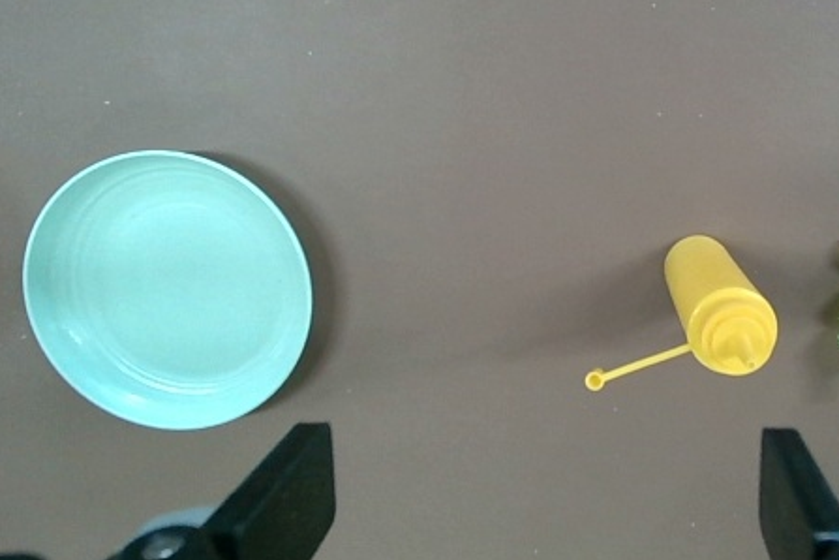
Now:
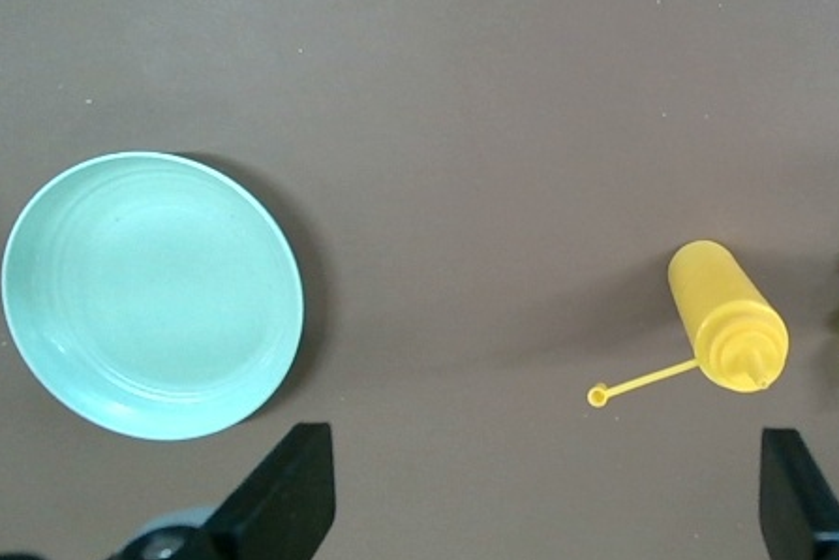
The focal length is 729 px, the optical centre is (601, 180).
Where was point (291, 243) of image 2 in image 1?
[301, 239]
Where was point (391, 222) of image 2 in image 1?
[396, 218]
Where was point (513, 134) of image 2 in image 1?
[514, 133]
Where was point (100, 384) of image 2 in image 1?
[115, 375]
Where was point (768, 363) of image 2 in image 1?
[757, 347]
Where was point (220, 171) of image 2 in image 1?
[233, 169]
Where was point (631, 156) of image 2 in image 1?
[628, 154]
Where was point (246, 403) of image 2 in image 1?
[256, 394]
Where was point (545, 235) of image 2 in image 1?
[545, 231]
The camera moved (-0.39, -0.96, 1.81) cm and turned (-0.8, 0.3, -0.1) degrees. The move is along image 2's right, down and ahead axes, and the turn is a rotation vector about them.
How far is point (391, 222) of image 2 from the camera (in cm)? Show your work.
Match in image 1: (396, 218)
Lens distortion: small
Without the rotation = (396, 218) rotated by (0.8, -0.3, 0.1) degrees = (392, 207)
Parallax in y = 207 - 222 = -15 px
Pixels from centre = 207 - 180 = 27 px
Depth = (focal length * move down - pixels from centre * move ahead) / parallax = (729 * (-0.96) - 27 * 1.81) / (-15) = (-699.84 - 48.87) / (-15) = -748.71 / (-15) = 49.9 cm
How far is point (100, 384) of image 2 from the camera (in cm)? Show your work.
Match in image 1: (115, 375)
Lens distortion: small
Without the rotation = (115, 375) rotated by (0.8, -0.3, 0.1) degrees = (111, 364)
Parallax in y = 364 - 384 = -20 px
Pixels from centre = 364 - 180 = 184 px
Depth = (focal length * move down - pixels from centre * move ahead) / parallax = (729 * (-0.96) - 184 * 1.81) / (-20) = (-699.84 - 333.04) / (-20) = -1032.88 / (-20) = 51.6 cm
